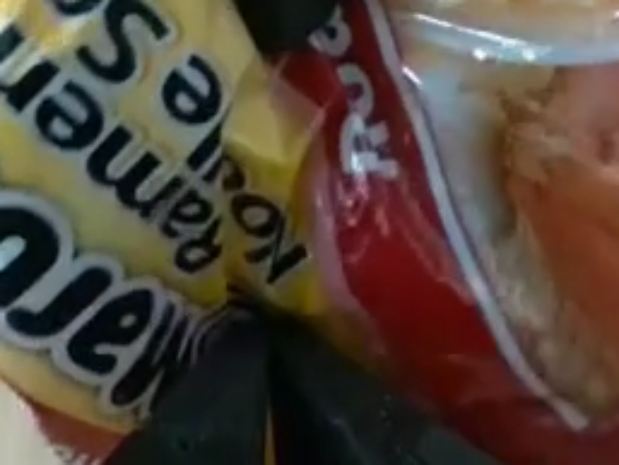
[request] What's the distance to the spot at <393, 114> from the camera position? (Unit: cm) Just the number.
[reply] 8.5
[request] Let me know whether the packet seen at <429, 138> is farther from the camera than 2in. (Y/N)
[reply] Y
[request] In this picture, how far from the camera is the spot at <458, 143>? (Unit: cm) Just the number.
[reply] 8.5
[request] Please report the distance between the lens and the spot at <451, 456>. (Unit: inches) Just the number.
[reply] 2.7
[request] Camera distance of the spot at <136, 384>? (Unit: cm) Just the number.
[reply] 9.0
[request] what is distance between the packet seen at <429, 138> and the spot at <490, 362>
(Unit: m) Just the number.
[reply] 0.026
